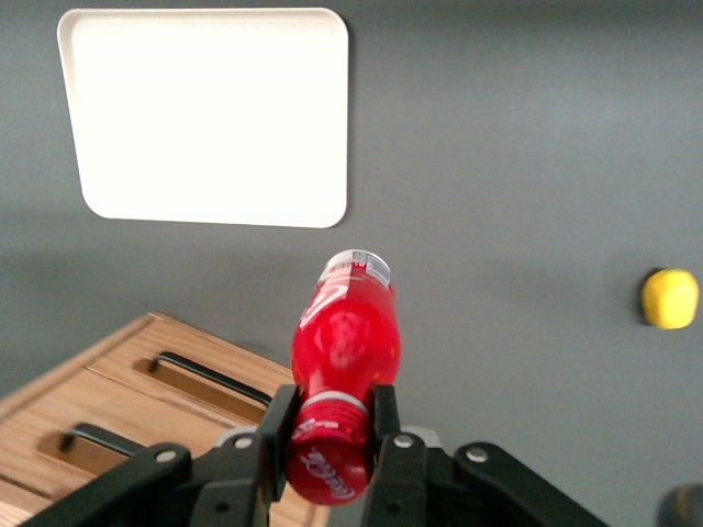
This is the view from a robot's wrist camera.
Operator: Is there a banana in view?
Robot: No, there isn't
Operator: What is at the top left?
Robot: A white tray
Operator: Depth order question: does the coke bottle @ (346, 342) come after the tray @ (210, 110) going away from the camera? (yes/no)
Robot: no
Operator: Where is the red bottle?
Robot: The red bottle is between the black gripper's fingers, next to the wooden drawers.
